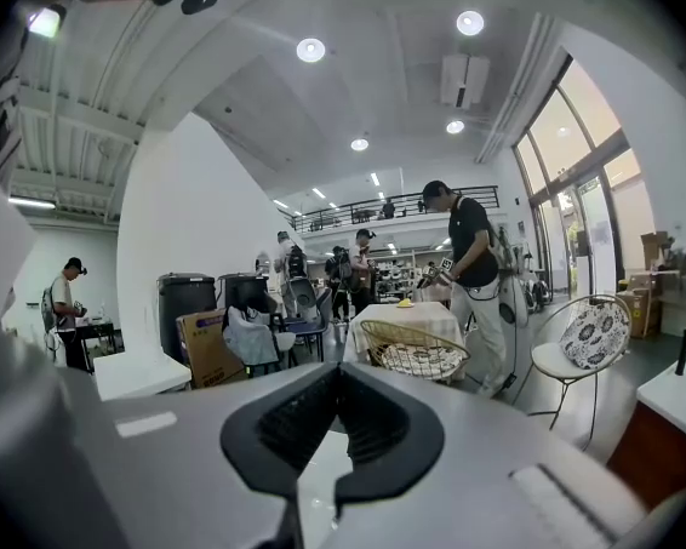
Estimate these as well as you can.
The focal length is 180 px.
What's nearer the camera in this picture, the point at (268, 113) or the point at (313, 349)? the point at (313, 349)
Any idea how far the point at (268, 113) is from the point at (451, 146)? approximately 5.59 m
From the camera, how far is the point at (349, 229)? approximately 6.10 m
